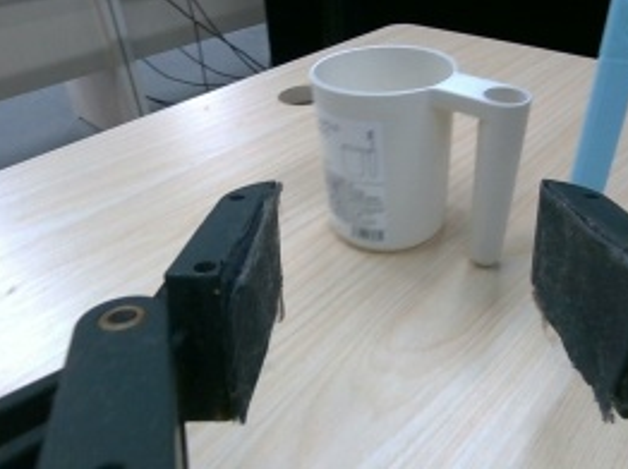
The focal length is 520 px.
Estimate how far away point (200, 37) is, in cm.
170.6
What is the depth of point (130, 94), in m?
1.62
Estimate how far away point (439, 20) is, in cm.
124.7
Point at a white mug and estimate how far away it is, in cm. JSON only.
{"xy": [382, 173], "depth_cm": 26.2}
